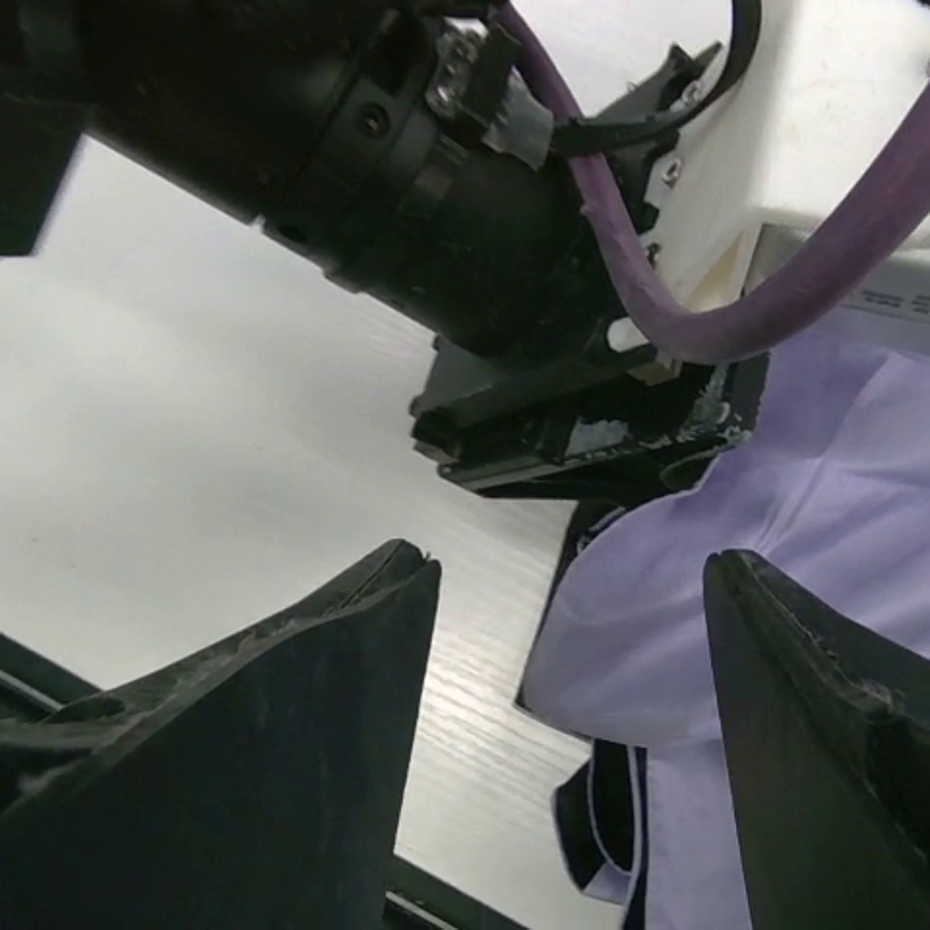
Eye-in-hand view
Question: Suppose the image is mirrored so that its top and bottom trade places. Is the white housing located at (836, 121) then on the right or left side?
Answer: right

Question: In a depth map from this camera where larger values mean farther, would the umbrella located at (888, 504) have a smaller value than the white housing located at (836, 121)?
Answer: no

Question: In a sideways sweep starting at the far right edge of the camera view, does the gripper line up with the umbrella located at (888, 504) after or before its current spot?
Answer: before

